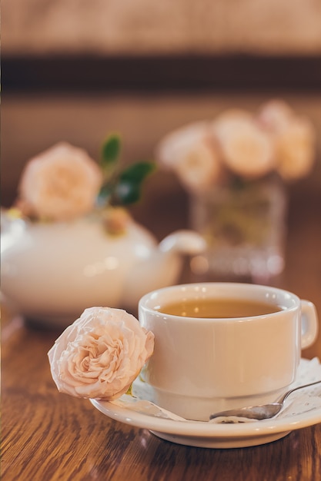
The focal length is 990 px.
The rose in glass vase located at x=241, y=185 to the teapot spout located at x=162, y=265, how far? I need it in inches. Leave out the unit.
11.2
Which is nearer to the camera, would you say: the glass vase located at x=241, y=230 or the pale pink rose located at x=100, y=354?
pale pink rose
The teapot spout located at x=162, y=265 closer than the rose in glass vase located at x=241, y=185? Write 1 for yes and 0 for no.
1
